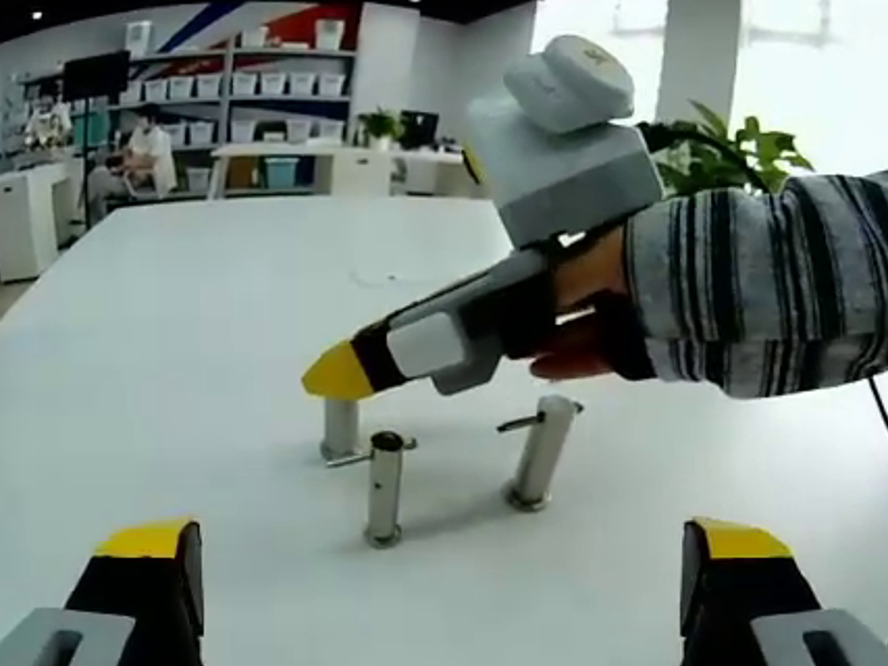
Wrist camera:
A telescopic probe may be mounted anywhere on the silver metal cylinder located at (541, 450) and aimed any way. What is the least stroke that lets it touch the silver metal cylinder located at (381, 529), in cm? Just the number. 6
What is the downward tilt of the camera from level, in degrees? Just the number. 26
